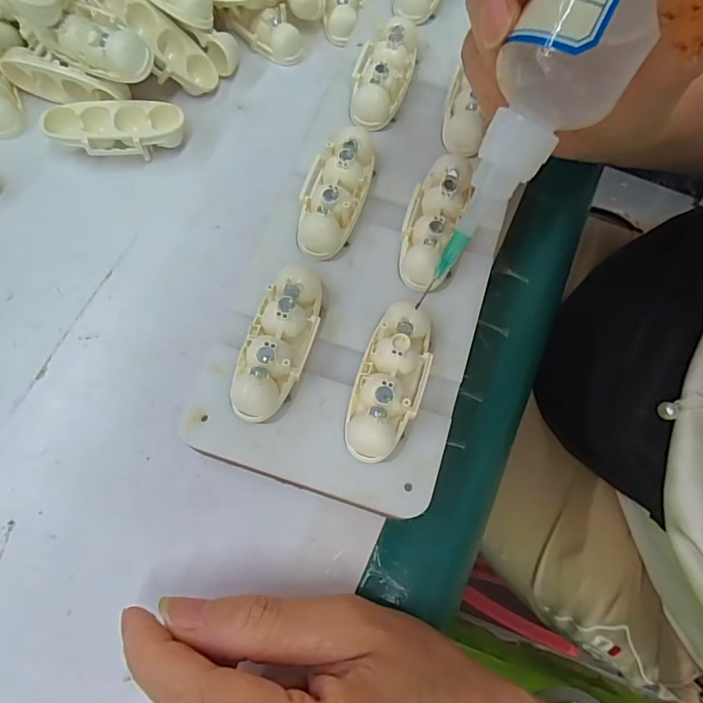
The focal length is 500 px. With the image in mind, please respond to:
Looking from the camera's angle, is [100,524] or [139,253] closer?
[100,524]

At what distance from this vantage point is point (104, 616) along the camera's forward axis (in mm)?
183

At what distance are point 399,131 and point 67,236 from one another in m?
0.17

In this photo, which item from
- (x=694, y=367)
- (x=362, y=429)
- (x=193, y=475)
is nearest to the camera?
(x=362, y=429)

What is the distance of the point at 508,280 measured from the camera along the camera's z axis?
23.5cm

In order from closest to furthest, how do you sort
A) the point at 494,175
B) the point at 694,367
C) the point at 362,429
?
the point at 494,175, the point at 362,429, the point at 694,367

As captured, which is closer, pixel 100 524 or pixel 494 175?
pixel 494 175

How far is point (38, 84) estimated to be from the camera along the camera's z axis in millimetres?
251

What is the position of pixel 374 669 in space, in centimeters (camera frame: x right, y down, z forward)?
(0.7, 9.1, 14.3)

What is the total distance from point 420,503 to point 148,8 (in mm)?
260

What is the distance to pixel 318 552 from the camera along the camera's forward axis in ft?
0.64

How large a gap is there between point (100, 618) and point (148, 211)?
0.17 metres

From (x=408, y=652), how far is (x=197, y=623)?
0.07 meters

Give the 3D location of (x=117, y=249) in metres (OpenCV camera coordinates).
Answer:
(-0.110, -0.048, 0.233)

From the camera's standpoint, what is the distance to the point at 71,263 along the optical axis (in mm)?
232

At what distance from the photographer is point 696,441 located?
0.856 feet

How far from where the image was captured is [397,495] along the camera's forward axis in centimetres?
18.4

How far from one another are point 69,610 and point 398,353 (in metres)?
0.15

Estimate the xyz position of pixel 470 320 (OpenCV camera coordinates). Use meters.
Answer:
(0.050, -0.013, 0.208)

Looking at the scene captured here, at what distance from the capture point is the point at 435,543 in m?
0.20

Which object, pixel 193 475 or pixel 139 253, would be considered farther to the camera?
pixel 139 253

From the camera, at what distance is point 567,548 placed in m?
0.34

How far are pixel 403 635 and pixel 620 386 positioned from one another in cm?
20.3
